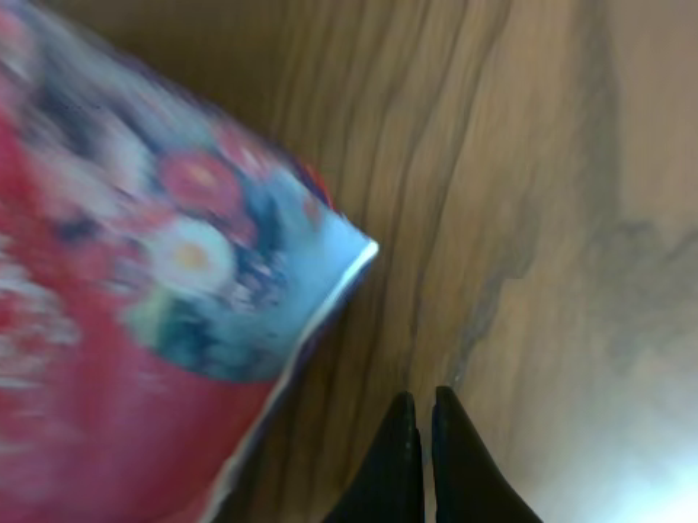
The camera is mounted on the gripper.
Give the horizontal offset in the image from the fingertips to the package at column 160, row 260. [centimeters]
4.3 centimeters left
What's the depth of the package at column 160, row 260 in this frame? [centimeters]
8.0 centimeters
